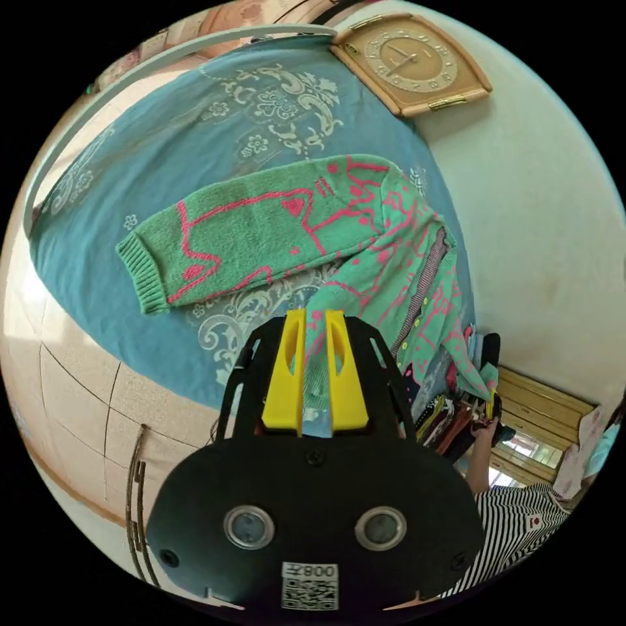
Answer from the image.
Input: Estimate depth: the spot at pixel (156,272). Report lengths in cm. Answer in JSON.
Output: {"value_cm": 19.8}
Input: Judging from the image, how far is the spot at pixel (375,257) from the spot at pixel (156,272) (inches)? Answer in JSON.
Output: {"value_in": 15.5}
